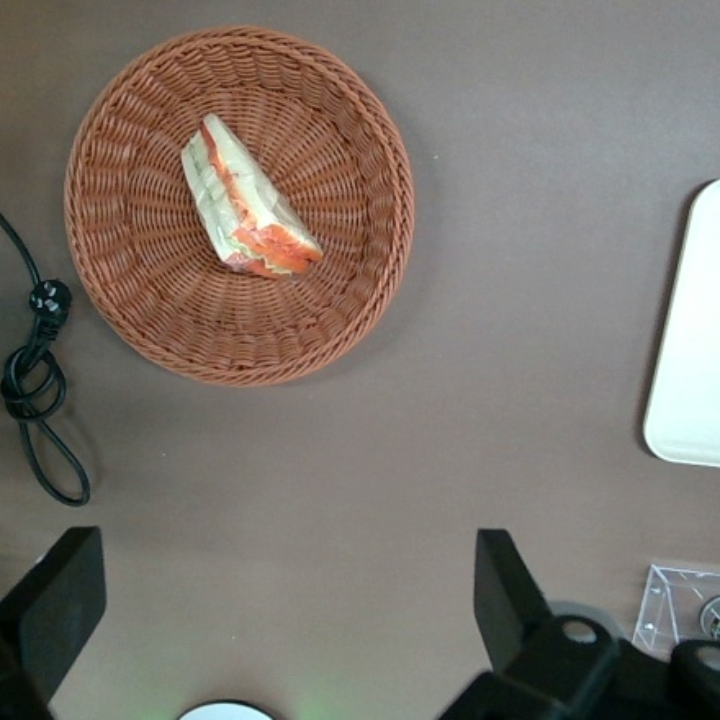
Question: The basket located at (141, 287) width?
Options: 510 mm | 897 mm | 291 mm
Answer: 291 mm

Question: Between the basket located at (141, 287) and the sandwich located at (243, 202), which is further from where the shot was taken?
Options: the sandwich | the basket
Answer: the basket

